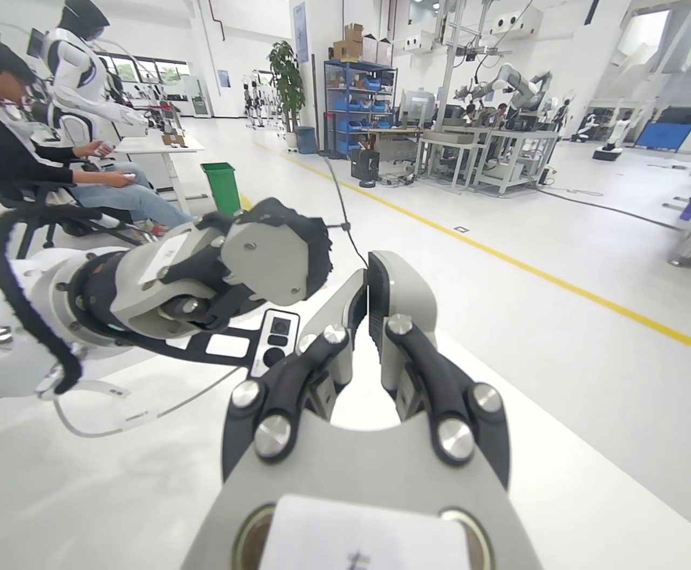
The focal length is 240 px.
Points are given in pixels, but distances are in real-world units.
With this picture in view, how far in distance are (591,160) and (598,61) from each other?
1876 millimetres

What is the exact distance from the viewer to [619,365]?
1220 mm

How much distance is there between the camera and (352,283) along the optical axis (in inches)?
4.54

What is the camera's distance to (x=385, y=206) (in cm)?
294.0

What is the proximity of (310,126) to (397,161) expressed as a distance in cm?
195.1

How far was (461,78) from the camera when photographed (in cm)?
379.2

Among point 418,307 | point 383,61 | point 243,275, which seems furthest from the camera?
point 383,61

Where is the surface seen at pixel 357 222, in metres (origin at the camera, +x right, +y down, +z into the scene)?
(-0.090, -0.454, 2.502)

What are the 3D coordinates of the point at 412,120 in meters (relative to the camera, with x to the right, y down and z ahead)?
(0.743, -2.349, 3.839)

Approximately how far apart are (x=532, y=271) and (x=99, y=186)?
2987mm

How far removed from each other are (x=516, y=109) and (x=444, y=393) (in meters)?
4.168

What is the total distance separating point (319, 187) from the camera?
3437 mm

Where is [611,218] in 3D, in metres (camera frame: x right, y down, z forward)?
(2.987, -0.581, 2.932)

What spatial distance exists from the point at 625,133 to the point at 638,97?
2.250 feet

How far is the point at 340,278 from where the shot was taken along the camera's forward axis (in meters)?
1.728

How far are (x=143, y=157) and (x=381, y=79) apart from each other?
13.768 ft

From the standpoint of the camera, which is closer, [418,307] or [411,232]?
[418,307]

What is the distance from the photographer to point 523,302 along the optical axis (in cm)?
158.8

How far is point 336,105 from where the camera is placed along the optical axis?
453.7 cm

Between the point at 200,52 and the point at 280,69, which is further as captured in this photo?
the point at 200,52

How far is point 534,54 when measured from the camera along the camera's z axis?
4.985 m

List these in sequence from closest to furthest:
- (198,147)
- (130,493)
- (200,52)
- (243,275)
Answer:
(243,275)
(130,493)
(198,147)
(200,52)

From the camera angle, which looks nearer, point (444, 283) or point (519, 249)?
point (444, 283)
